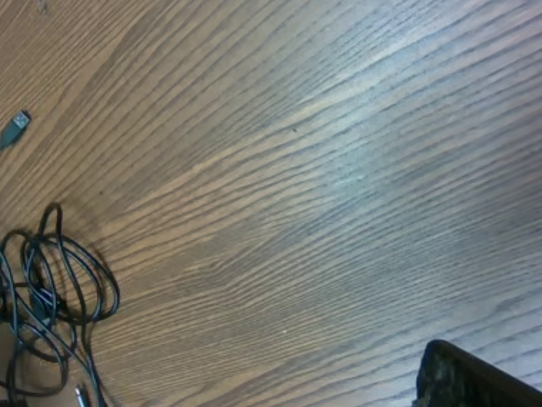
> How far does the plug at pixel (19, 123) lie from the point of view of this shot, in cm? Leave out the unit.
40.4
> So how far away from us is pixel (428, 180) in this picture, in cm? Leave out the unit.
29.8
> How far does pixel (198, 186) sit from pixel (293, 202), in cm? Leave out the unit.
7.5
